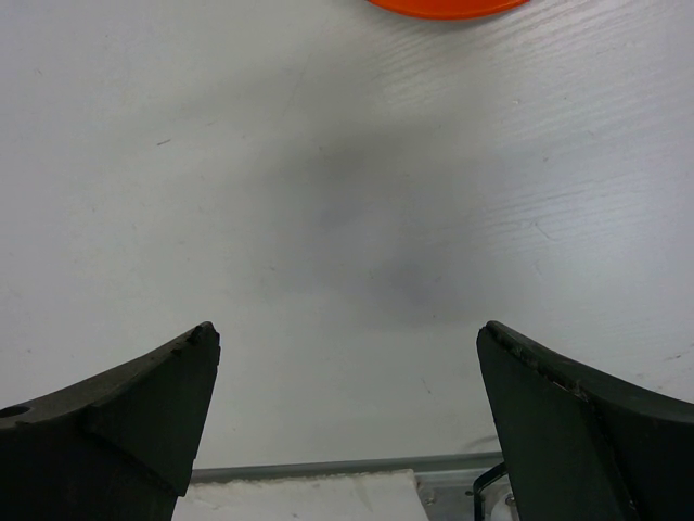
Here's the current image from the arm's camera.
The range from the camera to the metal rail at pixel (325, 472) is 35.3 centimetres.
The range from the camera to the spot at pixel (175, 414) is 11.0 centimetres.
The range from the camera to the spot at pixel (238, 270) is 27.7 centimetres.
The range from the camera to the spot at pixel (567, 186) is 21.1 centimetres.
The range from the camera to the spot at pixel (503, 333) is 12.6 centimetres.
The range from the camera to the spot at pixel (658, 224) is 21.0 centimetres.
